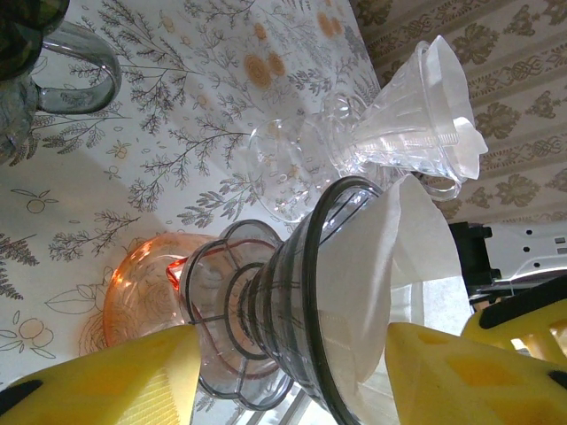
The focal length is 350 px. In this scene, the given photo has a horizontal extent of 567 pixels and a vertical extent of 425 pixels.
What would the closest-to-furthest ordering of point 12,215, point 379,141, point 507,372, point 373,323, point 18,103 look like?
1. point 507,372
2. point 373,323
3. point 18,103
4. point 12,215
5. point 379,141

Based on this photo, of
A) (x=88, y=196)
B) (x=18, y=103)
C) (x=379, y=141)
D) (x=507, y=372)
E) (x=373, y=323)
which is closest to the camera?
(x=507, y=372)

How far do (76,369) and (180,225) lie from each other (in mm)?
201

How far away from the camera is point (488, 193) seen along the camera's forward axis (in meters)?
0.69

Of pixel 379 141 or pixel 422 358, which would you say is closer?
pixel 422 358

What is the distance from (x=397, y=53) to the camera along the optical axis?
664mm

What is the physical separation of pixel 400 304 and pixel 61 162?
21.2 centimetres

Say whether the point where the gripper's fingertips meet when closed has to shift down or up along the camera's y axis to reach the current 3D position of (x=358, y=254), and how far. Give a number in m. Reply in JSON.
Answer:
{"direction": "up", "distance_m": 0.022}

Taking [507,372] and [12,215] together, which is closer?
[507,372]

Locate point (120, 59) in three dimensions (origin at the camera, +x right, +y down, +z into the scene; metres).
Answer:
(-0.122, -0.113, 0.251)

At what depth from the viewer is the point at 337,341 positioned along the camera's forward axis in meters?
0.10

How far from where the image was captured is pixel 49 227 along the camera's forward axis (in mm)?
197

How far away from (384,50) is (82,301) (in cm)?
67.6

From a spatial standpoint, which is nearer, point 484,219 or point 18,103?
point 18,103

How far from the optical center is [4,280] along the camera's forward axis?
0.582 ft

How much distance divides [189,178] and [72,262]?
0.11 metres

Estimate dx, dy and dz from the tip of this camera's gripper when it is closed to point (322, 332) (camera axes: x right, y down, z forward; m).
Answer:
(0.009, 0.001, 0.009)

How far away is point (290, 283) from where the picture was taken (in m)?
0.12

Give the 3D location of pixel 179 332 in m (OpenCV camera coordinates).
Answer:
(-0.026, 0.029, 0.084)

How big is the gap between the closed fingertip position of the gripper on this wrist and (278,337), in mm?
34

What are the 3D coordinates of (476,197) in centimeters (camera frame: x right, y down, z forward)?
(39.0, -3.1, 70.5)

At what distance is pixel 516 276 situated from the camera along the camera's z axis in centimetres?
36.2

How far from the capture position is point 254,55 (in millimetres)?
375

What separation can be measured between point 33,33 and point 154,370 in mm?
123

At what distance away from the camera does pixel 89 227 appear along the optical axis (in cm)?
21.4

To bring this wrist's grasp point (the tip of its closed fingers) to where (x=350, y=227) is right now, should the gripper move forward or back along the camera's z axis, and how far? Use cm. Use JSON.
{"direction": "forward", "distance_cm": 2.6}

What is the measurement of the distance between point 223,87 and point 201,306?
23.5 centimetres
